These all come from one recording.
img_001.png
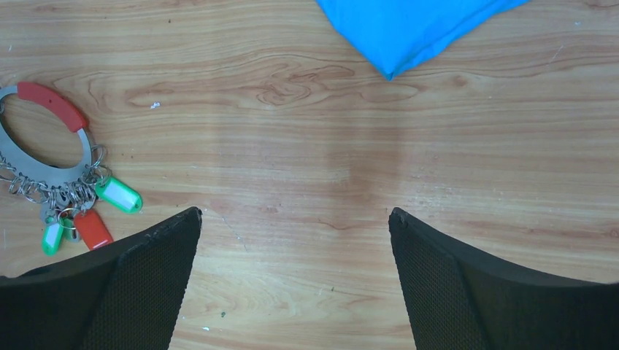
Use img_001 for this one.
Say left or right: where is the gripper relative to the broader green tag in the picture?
Right.
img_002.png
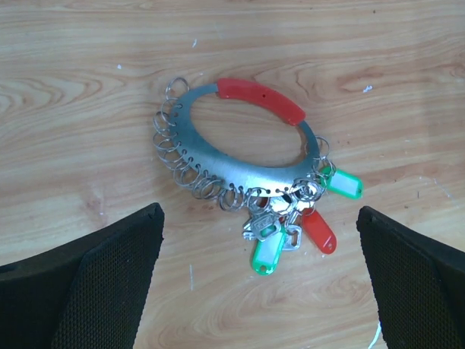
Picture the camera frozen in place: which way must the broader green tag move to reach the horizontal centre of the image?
Left.
